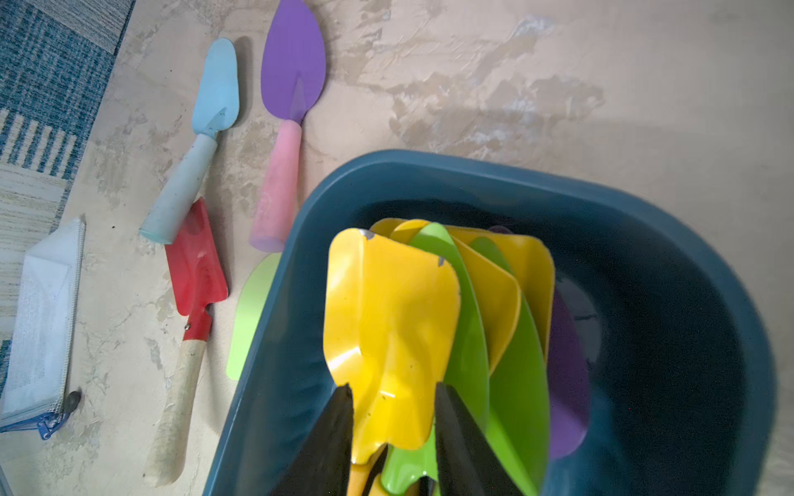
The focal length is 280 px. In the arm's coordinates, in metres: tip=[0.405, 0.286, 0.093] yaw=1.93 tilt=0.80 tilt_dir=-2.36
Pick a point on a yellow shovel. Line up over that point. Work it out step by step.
Yellow shovel: at (391, 327)
Where the gripper would land: (415, 390)
Offset right in the picture: about -0.009 m
Offset up in the picture: about 0.024 m
Picture right, in the arm's axes = (cos(yaw), sin(yaw)) = (cos(1.93), sin(1.93)) = (-0.352, 0.936)
Picture up, in the arm's axes = (-sin(yaw), cos(yaw)) = (-0.936, -0.352)
Move = offset right * picture right + offset up * picture up = -0.009 * (-0.352, 0.936) + 0.024 * (-0.936, -0.352) = (-0.019, -0.017) m
Target = tip + move = (0.405, 0.286) + (-0.019, -0.017) = (0.386, 0.269) m
Distance to move = sqrt((-0.019)^2 + (-0.017)^2) = 0.025 m
Lined up before the move (within 0.02 m)? 0.025 >= 0.02, so no
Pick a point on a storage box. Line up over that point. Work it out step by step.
Storage box: at (644, 224)
Where the gripper would land: (415, 390)
Offset right in the picture: about 0.079 m
Offset up in the picture: about 0.053 m
Picture right, in the arm's axes = (cos(yaw), sin(yaw)) = (cos(1.93), sin(1.93)) = (-0.352, 0.936)
Picture up, in the arm's axes = (-sin(yaw), cos(yaw)) = (-0.936, -0.352)
Move = offset right * picture right + offset up * picture up = 0.079 * (-0.352, 0.936) + 0.053 * (-0.936, -0.352) = (-0.077, 0.055) m
Target = tip + move = (0.405, 0.286) + (-0.077, 0.055) = (0.328, 0.341) m
Distance to move = sqrt((-0.077)^2 + 0.055^2) = 0.095 m
Lined up before the move (within 0.02 m)? 0.095 >= 0.02, so no
